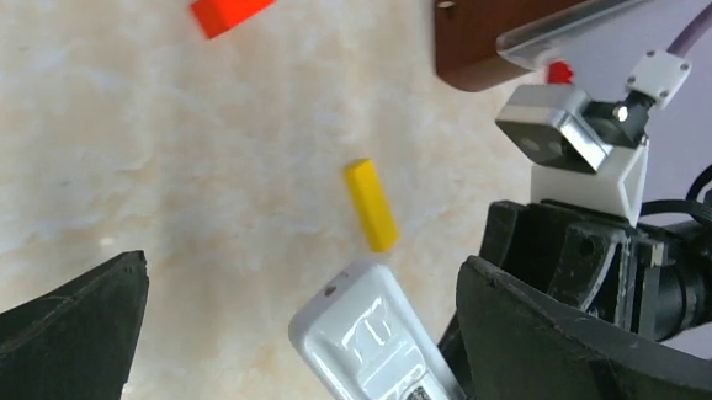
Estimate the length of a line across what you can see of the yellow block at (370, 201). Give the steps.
Real span ≈ 7.6 cm
Opposite edges: (356, 163), (387, 248)
Span in pixels = √((387 − 356)² + (248 − 163)²) = 90 px
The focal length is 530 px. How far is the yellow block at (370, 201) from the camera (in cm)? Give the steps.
Distance from the camera = focal length × real span ÷ span in pixels = 530 × 7.6 ÷ 90 = 44.8 cm
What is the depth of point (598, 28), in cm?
47.1
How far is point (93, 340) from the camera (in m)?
0.11
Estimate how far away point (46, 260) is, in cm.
27.8
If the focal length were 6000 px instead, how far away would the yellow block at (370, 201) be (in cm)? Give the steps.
Distance from the camera = focal length × real span ÷ span in pixels = 6000 × 7.6 ÷ 90 = 506.7 cm
